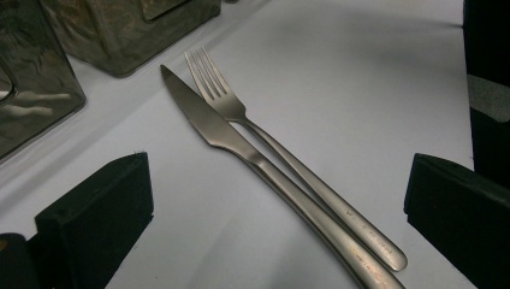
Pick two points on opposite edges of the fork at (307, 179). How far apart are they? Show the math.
Physical size ~ 22.2 cm
Endpoints: (185, 55), (396, 270)
Size in pixels = sqrt((396 - 185)**2 + (270 - 55)**2) = 301 px
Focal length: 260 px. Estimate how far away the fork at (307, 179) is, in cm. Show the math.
Distance = focal length * physical size / size in pixels = 260 * 22.2 / 301 = 19.2 cm
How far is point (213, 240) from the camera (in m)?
0.137
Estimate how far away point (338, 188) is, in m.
0.164
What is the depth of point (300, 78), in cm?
23.0
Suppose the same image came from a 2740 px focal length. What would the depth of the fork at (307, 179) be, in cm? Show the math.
Distance = focal length * physical size / size in pixels = 2740 * 22.2 / 301 = 202.1 cm
